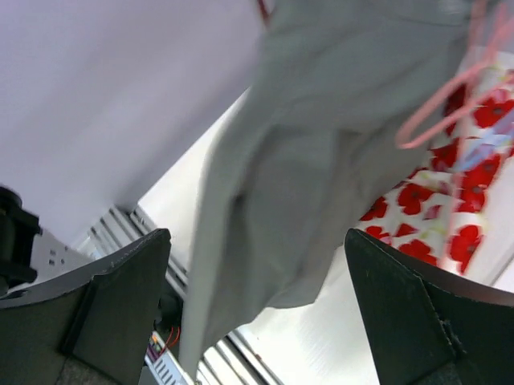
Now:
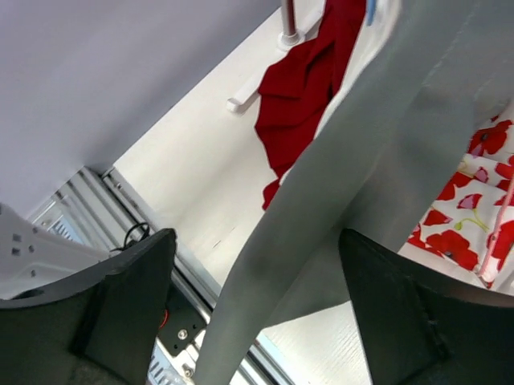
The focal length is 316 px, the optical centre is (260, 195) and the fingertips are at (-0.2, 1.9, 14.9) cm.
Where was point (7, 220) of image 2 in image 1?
[46, 239]
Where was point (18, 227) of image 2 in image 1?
[54, 245]
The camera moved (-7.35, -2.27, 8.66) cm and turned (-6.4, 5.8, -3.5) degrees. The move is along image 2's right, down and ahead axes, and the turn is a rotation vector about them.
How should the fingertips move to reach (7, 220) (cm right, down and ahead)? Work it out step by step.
Same point in image 1: (46, 239)
Lens distortion: small
With the camera's turn undone = (46, 239) rotated by (6.4, -5.8, 3.5) degrees = (-4, 190)
Disparity in y = 190 - 220 = -30 px
Pixels from centre = 190 - 195 = -5 px
Depth = (focal length * move down - pixels from centre * move ahead) / disparity = (316 * (-2.27) - (-5) * 8.66) / (-30) = (-717.32 - (-43.3)) / (-30) = -674.02 / (-30) = 22.5 cm
Right of the camera ~ -18.3 cm
Down from the camera ~ 1.8 cm
Offset = (right, down, depth) - fingertips = (-18.3, 1.8, 22.5) - (-0.2, 1.9, 14.9) = (-18.1, -0.1, 7.6) cm
Is that point where the fingertips would close? no
